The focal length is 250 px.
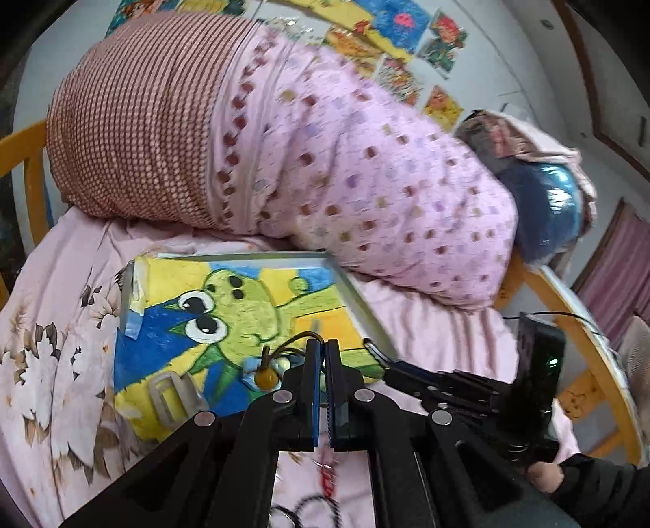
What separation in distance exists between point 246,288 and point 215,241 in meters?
0.122

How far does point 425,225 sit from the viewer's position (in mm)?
402

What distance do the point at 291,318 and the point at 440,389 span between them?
0.754 ft

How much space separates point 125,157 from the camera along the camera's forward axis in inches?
8.79

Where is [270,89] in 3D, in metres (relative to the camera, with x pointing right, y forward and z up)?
(-0.063, 0.239, 0.243)

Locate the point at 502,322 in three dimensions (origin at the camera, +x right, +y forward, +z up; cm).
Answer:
(50.6, 55.7, -11.0)

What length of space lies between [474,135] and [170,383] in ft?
3.071

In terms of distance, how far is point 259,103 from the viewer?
24.3cm

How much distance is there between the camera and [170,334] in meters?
0.263

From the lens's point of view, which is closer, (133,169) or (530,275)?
(133,169)

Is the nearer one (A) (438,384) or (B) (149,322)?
(A) (438,384)

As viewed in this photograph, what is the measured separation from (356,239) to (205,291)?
0.840ft

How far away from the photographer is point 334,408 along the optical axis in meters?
0.077

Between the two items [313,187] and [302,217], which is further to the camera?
[302,217]

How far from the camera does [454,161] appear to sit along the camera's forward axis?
41.4 centimetres

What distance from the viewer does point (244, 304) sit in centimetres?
34.5

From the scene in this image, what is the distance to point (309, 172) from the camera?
1.070 feet
